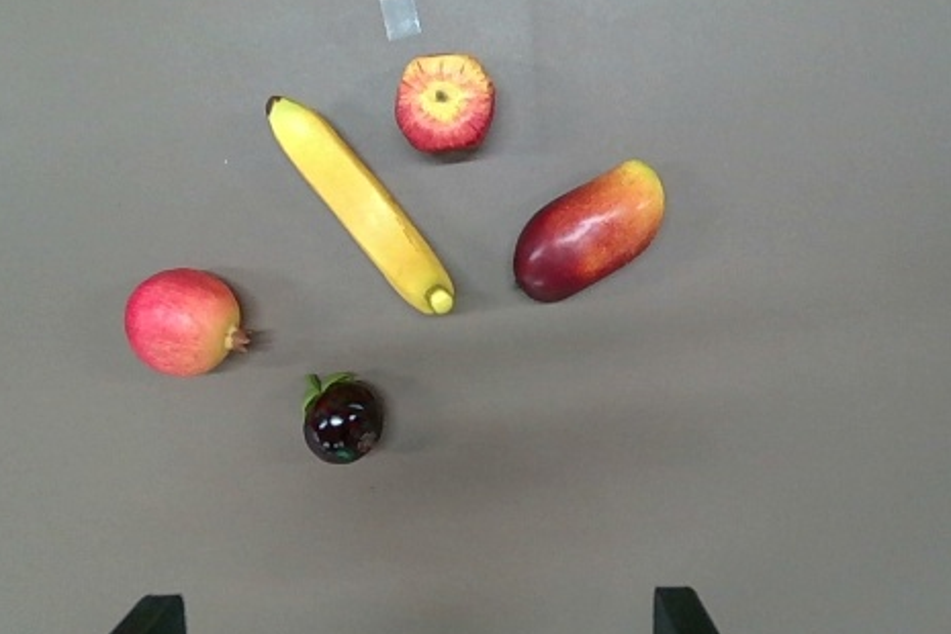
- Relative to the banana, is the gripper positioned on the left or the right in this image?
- Right.
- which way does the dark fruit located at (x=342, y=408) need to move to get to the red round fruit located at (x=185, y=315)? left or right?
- Left.
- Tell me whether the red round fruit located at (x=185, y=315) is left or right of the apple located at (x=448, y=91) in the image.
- Left.
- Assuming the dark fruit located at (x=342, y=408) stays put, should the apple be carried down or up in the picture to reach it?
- Down.
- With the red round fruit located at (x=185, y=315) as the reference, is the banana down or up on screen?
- Up.
